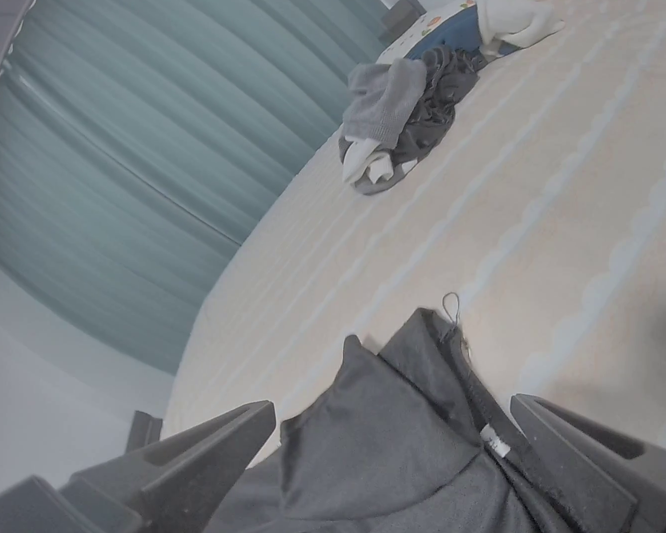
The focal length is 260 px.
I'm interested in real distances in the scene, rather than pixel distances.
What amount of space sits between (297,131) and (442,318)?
1.56 meters

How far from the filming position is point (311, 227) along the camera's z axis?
552 millimetres

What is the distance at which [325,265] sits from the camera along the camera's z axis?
1.281 feet

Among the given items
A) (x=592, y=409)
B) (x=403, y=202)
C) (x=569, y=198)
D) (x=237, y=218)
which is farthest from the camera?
(x=237, y=218)

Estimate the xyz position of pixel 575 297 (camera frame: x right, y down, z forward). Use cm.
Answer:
(13.5, 1.7, 10.4)

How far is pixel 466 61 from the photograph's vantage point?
0.34m

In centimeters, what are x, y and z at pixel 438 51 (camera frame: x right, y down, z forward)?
(15.6, -36.0, 32.9)

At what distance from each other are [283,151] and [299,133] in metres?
0.14

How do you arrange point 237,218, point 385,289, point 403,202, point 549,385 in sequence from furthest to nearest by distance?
point 237,218 > point 403,202 > point 385,289 > point 549,385

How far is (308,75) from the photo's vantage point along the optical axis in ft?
4.25

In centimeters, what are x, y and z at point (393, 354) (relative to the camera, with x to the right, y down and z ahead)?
(4.3, 6.5, 18.0)

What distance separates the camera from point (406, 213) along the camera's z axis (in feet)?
0.96

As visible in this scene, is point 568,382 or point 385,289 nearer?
point 568,382

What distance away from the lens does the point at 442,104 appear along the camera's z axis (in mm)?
350

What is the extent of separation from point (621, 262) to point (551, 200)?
0.07m

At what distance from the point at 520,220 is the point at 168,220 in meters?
1.93

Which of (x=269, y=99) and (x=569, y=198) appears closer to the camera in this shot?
(x=569, y=198)

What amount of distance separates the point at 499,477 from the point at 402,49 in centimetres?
105.3

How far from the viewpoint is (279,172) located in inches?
61.75

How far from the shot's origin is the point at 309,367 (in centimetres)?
28.4

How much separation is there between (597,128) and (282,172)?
1602 mm

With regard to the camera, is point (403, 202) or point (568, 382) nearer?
point (568, 382)

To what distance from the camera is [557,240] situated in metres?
0.13
